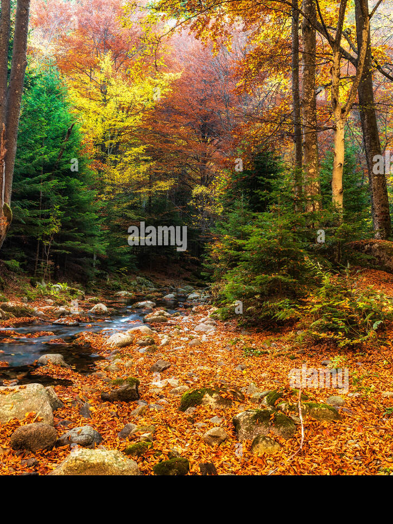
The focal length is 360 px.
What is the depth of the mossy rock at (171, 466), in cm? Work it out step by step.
Edge pixels: (153, 467), (189, 465)
Real span ≈ 26.1 cm
Span in the image = √((189 − 153)² + (467 − 465)²) = 36 px
Distance from the camera = focal length × real span / span in the image = 360 × 26.1 / 36 = 261.0 cm
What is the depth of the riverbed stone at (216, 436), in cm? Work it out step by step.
Edge pixels: (205, 443), (224, 429)
Real span ≈ 19.9 cm
Span in the image = √((224 − 205)² + (443 − 429)²) = 24 px
Distance from the camera = focal length × real span / span in the image = 360 × 19.9 / 24 = 298.5 cm
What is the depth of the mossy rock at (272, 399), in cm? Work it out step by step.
Edge pixels: (277, 390), (266, 406)
Real span ≈ 18.5 cm
Span in the image = √((277 − 266)² + (406 − 390)²) = 19 px
Distance from the camera = focal length × real span / span in the image = 360 × 18.5 / 19 = 350.5 cm
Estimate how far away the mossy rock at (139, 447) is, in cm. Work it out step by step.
Edge pixels: (124, 453), (152, 443)
Real span ≈ 23.9 cm
Span in the image = √((152 − 124)² + (453 − 443)²) = 30 px
Distance from the camera = focal length × real span / span in the image = 360 × 23.9 / 30 = 286.8 cm
